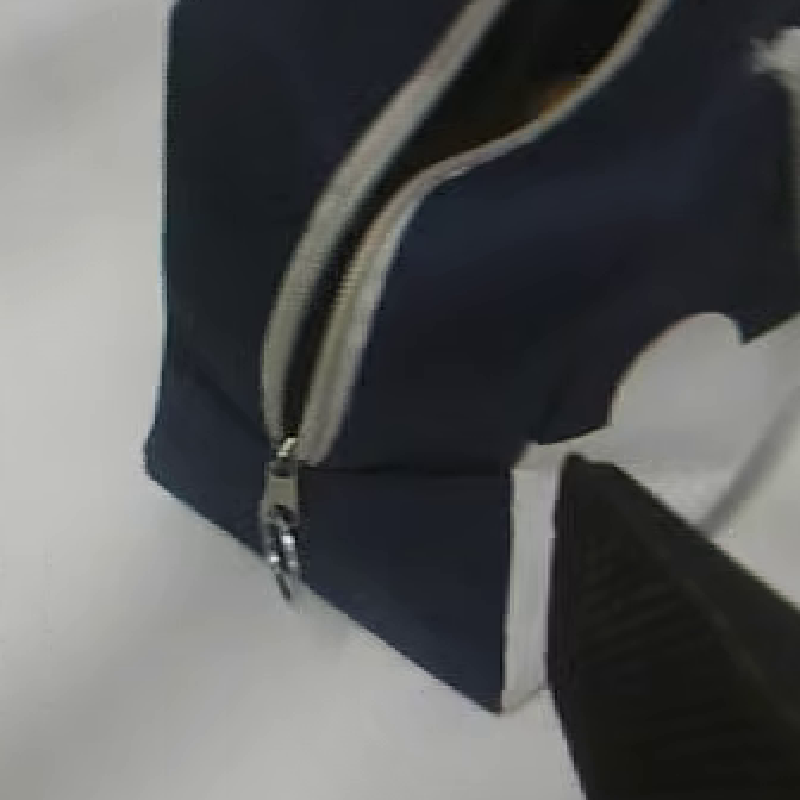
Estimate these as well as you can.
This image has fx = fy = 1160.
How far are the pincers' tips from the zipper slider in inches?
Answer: ~7.3 in
